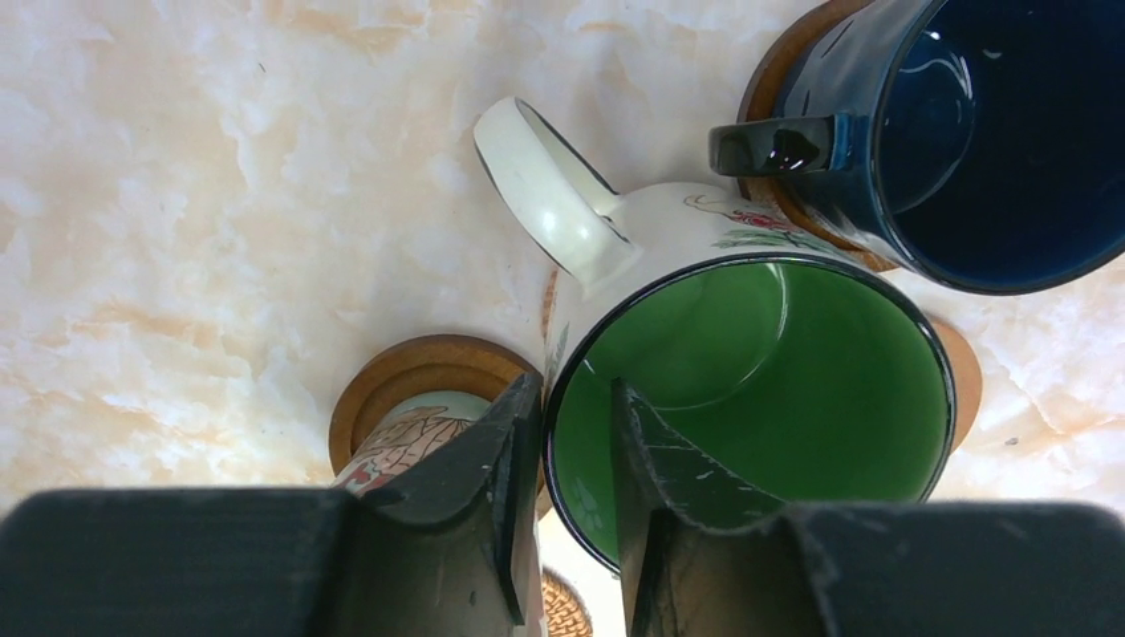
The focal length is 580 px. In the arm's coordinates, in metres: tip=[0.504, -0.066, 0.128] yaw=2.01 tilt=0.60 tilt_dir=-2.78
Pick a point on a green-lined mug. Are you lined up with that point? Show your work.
Green-lined mug: at (758, 385)
Spot straight below the gripper: (571, 393)
Offset right in the picture ≈ 0.079 m
Offset up in the picture ≈ -0.028 m
Picture right, in the arm's axes = (cos(yaw), sin(yaw)) = (cos(2.01), sin(2.01)) = (-0.425, 0.905)
Picture up, in the arm's axes = (-sin(yaw), cos(yaw)) = (-0.905, -0.425)
Move = offset right · picture right + offset up · picture up = 0.079 · (-0.425, 0.905) + (-0.028) · (-0.905, -0.425) = (-0.008, 0.083) m
Target = tip + move = (0.504, -0.066) + (-0.008, 0.083) = (0.496, 0.017) m
Distance to move = √((-0.008)² + 0.083²) = 0.083 m
Lined up (within 0.02 m)? 0.083 ≥ 0.02, so no
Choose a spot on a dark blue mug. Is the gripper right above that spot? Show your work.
Dark blue mug: at (983, 133)
Spot straight below the gripper: (571, 393)
Offset right in the picture ≈ 0.156 m
Offset up in the picture ≈ 0.069 m
Picture right, in the arm's axes = (cos(yaw), sin(yaw)) = (cos(2.01), sin(2.01)) = (-0.425, 0.905)
Picture up, in the arm's axes = (-sin(yaw), cos(yaw)) = (-0.905, -0.425)
Move = offset right · picture right + offset up · picture up = 0.156 · (-0.425, 0.905) + 0.069 · (-0.905, -0.425) = (-0.129, 0.112) m
Target = tip + move = (0.504, -0.066) + (-0.129, 0.112) = (0.375, 0.046) m
Distance to move = √((-0.129)² + 0.112²) = 0.171 m
Lined up (within 0.02 m)? 0.171 ≥ 0.02, so no
